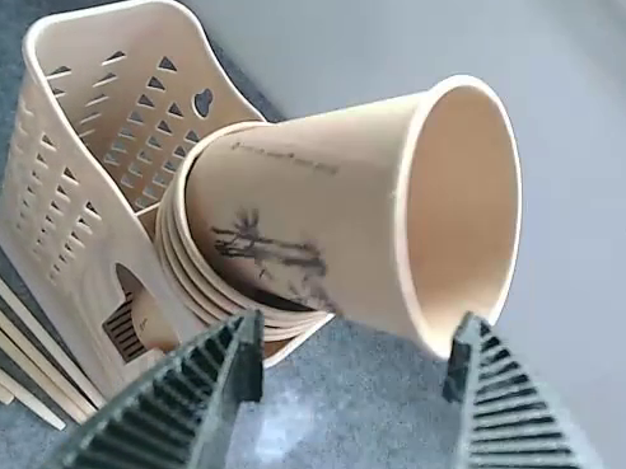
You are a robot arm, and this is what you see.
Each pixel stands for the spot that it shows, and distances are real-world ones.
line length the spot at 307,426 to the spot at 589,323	22.5 cm
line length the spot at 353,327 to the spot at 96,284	22.3 cm
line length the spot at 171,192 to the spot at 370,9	25.1 cm
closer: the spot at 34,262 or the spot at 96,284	the spot at 96,284
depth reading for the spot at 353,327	43.0 cm
